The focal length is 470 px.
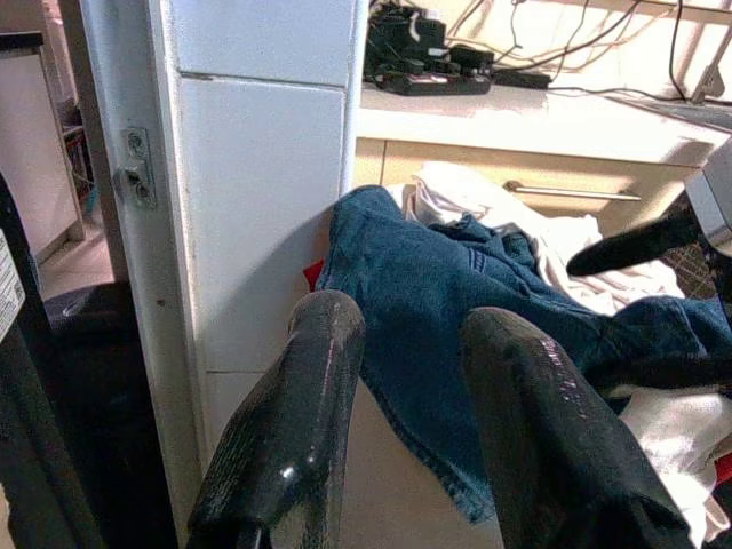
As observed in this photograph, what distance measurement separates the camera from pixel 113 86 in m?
0.30

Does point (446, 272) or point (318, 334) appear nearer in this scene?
point (318, 334)

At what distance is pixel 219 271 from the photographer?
401 mm

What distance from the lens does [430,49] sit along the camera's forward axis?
82.3 cm

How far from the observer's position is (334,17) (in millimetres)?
306

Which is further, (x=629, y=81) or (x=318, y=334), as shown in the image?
(x=629, y=81)

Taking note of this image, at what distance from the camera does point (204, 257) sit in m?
0.39

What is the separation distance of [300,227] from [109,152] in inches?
5.82

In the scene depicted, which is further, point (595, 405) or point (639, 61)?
point (639, 61)

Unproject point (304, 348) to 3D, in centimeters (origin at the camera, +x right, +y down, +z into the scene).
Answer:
(-1.0, 1.2, 7.4)

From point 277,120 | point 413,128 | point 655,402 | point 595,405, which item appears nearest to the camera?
point 595,405

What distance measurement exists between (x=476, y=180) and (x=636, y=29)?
2.442ft

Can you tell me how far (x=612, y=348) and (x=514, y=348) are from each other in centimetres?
21.1

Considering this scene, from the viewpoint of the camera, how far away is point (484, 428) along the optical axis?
0.283 ft

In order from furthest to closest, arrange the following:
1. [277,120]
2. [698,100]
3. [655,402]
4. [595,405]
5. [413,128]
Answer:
[698,100] > [413,128] > [277,120] > [655,402] > [595,405]

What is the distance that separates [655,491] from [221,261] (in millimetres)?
377

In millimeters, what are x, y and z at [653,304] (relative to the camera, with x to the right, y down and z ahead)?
(157, 17, 256)

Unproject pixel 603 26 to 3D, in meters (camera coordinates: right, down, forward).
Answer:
(0.476, -0.505, 0.942)

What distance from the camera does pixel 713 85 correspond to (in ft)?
3.11

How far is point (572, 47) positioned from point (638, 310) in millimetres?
898

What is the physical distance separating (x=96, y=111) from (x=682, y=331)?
0.41 meters

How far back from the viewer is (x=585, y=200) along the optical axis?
71.5cm

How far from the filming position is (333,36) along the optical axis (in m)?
0.31
